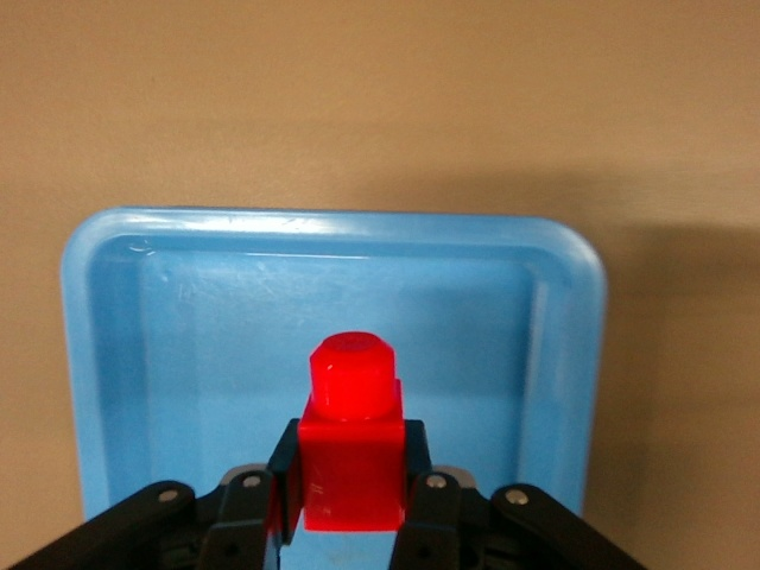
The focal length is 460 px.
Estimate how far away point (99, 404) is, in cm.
23.7
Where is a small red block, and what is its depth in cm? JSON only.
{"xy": [352, 393], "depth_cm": 13.0}
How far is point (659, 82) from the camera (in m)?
0.22
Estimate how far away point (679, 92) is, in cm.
22.4
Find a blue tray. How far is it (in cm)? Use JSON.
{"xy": [178, 358], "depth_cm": 25.8}
